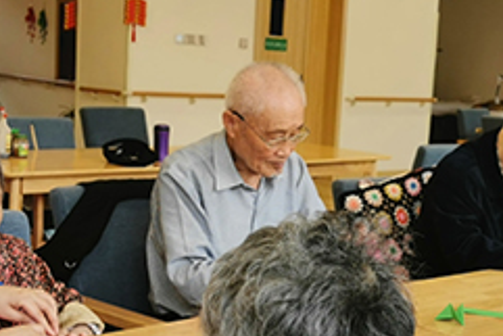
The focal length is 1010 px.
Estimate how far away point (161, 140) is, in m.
5.703
